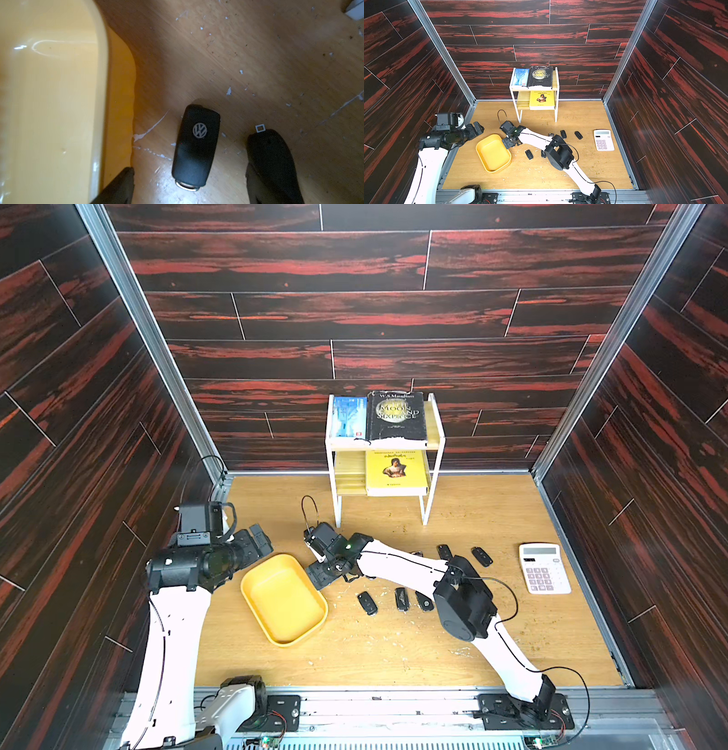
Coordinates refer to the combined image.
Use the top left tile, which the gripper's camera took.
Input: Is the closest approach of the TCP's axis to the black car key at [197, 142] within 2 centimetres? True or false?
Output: true
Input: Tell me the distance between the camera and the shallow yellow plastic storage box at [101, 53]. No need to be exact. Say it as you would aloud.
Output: eight centimetres
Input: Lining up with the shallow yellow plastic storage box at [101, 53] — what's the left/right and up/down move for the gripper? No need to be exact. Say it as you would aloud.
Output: left: five centimetres, up: seven centimetres
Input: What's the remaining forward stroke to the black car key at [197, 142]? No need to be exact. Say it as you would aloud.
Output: three centimetres
